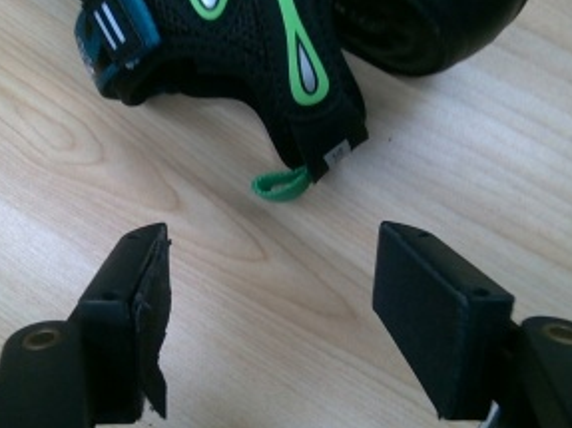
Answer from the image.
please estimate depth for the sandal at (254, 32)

Somewhere near 11.3 cm.

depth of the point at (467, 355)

Estimated at 7.4 cm.

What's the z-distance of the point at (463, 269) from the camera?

The camera is 8.1 cm from the point at (463, 269).

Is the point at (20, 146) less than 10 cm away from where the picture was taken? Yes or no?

no

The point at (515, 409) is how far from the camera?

Somewhere near 7.0 cm.

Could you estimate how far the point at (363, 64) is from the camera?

The point at (363, 64) sits about 17.4 cm away.

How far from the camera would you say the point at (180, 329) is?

16.2 cm or so.

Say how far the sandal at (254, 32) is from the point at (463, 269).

Somewhere around 7.7 cm.

